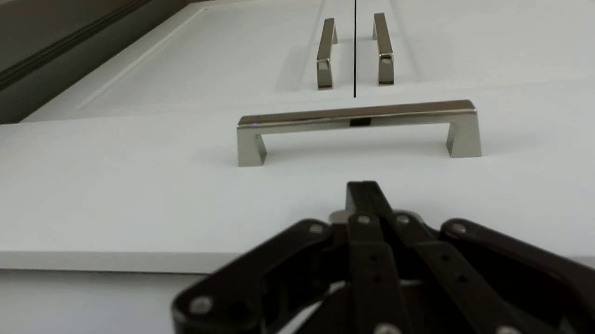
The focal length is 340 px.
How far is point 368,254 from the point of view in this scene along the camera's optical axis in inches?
3.86

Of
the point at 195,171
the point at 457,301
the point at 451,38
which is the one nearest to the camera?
the point at 457,301

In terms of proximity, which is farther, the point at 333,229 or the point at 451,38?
the point at 451,38

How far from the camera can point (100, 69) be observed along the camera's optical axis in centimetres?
53.0

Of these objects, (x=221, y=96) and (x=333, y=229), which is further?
(x=221, y=96)

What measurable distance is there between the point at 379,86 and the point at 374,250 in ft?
1.026

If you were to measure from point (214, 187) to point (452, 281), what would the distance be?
0.179 m

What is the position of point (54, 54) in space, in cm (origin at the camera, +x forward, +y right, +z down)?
(51.1, -36.8, -17.0)

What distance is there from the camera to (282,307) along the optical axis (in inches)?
4.18

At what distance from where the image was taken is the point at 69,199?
9.74 inches

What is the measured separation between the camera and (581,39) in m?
0.414

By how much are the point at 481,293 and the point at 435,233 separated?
45 millimetres

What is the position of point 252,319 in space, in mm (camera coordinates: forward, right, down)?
(86, -12, 38)

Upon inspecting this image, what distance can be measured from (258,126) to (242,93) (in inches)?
8.29

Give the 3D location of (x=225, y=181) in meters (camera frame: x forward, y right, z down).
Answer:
(0.239, -0.052, 0.009)

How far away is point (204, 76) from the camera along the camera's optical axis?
48.2 centimetres

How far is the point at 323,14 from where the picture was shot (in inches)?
24.85

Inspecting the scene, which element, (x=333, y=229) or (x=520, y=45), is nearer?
(x=333, y=229)

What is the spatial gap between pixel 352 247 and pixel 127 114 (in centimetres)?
39.3

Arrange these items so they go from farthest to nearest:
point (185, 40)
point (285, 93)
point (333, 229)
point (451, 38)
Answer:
point (185, 40), point (451, 38), point (285, 93), point (333, 229)

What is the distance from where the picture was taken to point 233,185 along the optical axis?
9.20 inches

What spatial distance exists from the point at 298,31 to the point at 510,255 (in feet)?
1.785

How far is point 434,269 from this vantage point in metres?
0.092
